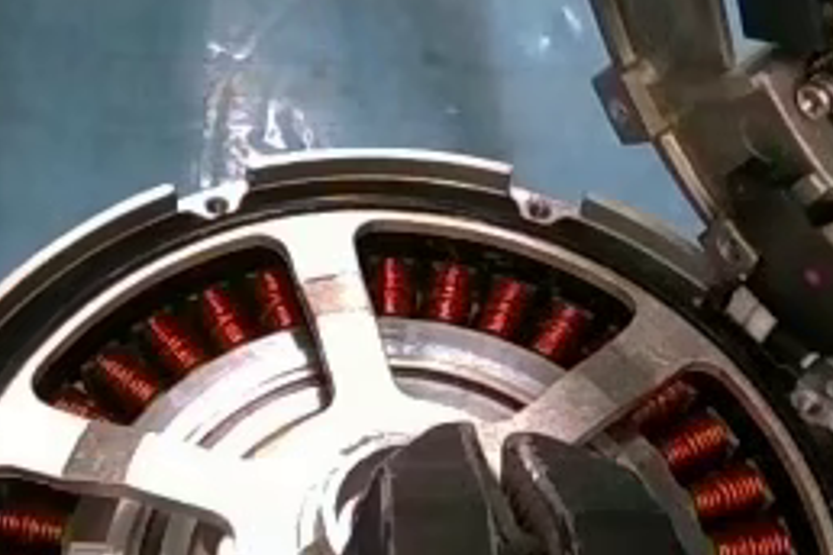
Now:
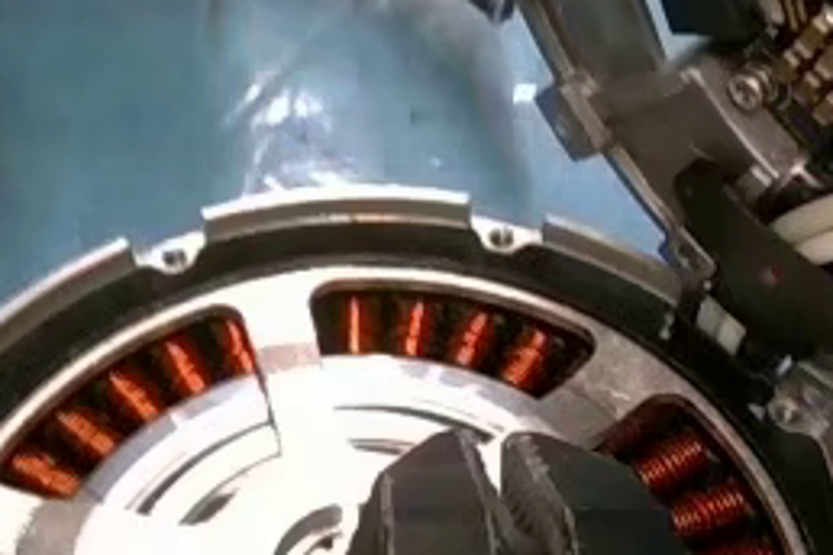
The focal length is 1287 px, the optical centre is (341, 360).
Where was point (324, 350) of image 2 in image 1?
[371, 301]
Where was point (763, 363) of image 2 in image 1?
[789, 355]
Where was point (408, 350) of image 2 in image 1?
[442, 313]
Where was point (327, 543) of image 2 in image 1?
hidden
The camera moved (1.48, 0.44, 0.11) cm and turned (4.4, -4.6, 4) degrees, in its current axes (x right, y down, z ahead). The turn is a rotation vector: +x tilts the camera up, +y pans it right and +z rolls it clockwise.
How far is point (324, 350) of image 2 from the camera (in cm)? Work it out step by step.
In image 1: (371, 301)
Lens distortion: small
Without the rotation = (371, 301) rotated by (-4.4, 4.6, -4) degrees = (474, 394)
Shift in x = 474 − 324 = 150 px
Pixels from centre = 474 − 341 = 133 px
Depth = (focal length × move right − pixels from centre × move ahead) / shift = (1287 × 1.48 − 133 × 0.11) / 150 = (1904.76 − 14.63) / 150 = 1890.13 / 150 = 12.6 cm
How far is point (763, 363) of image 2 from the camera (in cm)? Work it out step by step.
In image 1: (789, 355)
Lens distortion: small
Without the rotation = (789, 355) rotated by (-4.4, 4.6, -4) degrees = (911, 419)
Shift in x = 911 − 763 = 148 px
Pixels from centre = 911 − 341 = 570 px
Depth = (focal length × move right − pixels from centre × move ahead) / shift = (1287 × 1.48 − 570 × 0.11) / 148 = (1904.76 − 62.7) / 148 = 1842.06 / 148 = 12.4 cm
